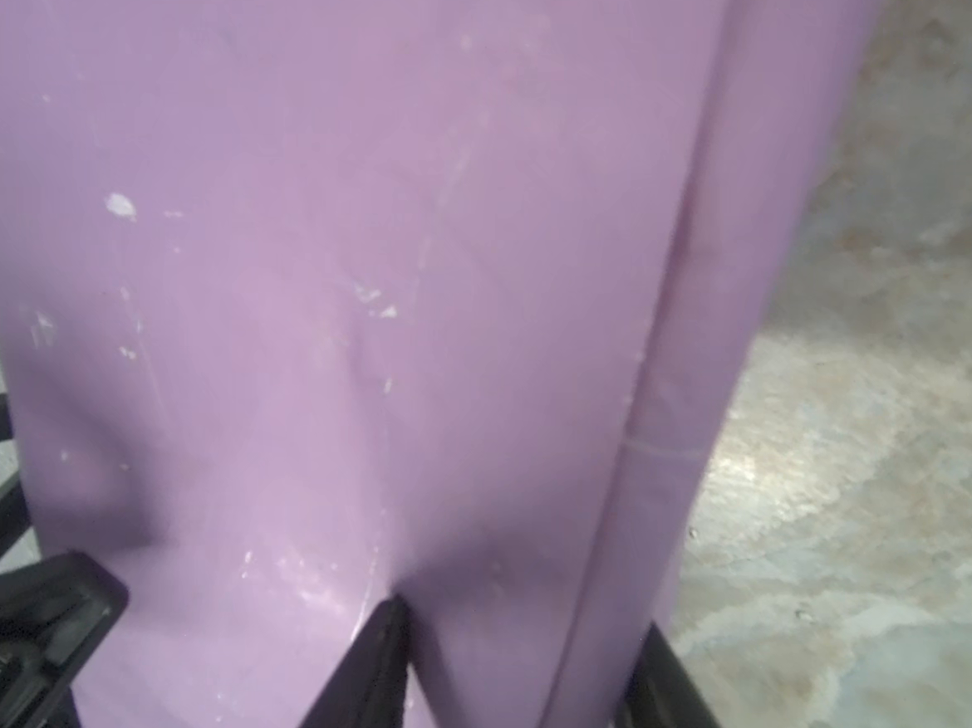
- L/R offset to the paper seen at 357,159 from the tips?
- 2 centimetres to the left
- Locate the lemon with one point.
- I'd need a view that shows the lemon, and this one doesn't.
